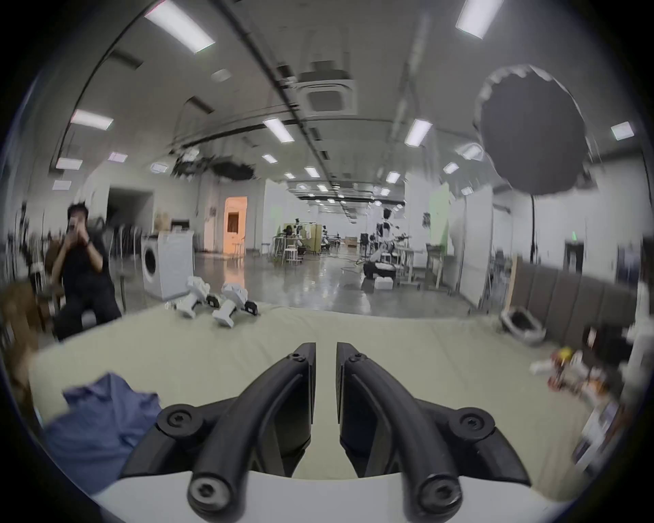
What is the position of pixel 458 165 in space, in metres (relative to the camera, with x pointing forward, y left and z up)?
(5.020, -4.453, 3.288)

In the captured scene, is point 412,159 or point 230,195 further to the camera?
point 230,195

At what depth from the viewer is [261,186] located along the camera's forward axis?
6.566 m

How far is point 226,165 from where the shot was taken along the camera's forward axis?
570.3 cm

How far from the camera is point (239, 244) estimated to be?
6528 mm

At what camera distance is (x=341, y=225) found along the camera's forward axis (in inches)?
275.37

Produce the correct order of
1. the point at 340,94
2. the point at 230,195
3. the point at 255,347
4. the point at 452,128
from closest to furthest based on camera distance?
the point at 255,347 < the point at 340,94 < the point at 452,128 < the point at 230,195

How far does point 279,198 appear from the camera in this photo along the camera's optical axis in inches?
257.61

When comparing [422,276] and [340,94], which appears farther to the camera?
[422,276]

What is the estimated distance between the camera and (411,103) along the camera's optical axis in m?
3.306

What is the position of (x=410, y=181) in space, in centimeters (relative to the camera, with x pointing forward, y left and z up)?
(561.6, -274.4, 266.3)

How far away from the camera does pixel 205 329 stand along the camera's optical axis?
0.644m

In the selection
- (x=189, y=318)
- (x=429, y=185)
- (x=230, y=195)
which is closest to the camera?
(x=189, y=318)

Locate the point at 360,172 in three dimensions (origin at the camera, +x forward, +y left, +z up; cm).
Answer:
(677.1, -127.5, 340.3)

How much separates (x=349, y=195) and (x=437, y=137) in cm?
372.1

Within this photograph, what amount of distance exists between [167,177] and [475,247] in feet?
28.943

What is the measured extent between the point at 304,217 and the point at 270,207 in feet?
4.171

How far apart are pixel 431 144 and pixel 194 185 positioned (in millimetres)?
8486

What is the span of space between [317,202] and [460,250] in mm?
5111

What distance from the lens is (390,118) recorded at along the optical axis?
13.320ft

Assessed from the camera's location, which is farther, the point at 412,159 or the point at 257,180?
the point at 257,180

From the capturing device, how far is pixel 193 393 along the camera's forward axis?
318mm

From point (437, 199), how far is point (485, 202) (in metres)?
1.806
